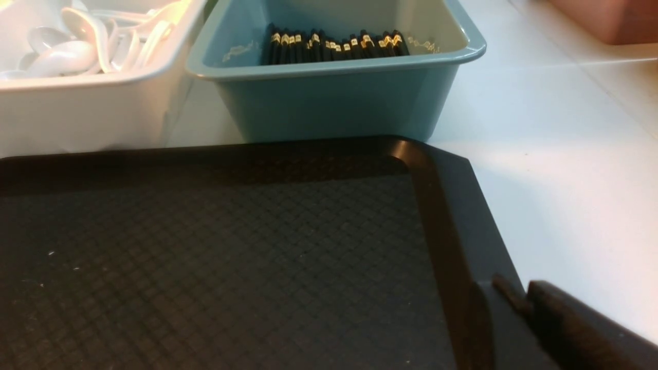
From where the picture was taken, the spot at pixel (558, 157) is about 38.8 cm away.
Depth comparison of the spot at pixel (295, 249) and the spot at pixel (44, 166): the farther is the spot at pixel (44, 166).
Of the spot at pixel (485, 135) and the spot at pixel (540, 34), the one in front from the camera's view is the spot at pixel (485, 135).
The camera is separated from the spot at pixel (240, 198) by 36.6 cm.
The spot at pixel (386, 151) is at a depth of 39.6 cm.
